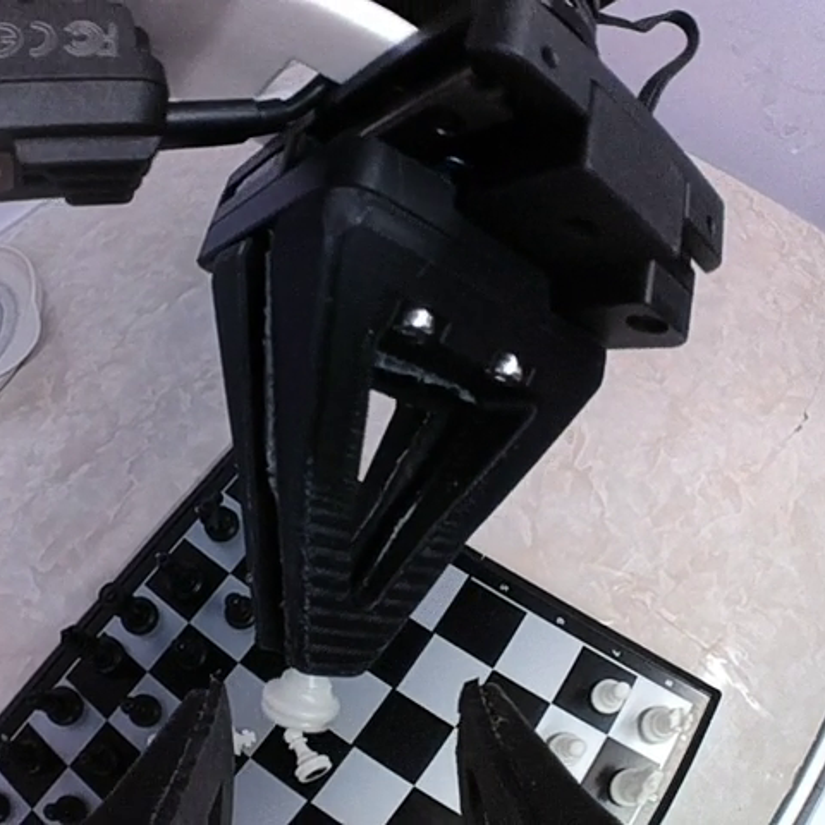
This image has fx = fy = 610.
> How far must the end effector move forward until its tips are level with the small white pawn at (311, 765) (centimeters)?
approx. 7.2 centimeters
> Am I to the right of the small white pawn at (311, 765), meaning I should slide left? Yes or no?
yes
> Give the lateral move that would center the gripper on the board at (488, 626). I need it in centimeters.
7.0 centimeters to the right
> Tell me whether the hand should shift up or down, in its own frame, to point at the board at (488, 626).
down
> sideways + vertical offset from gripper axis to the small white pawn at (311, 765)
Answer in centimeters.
1.1 centimeters to the left, then 13.9 centimeters down
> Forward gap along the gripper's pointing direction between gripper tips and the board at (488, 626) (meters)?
approx. 0.129 meters
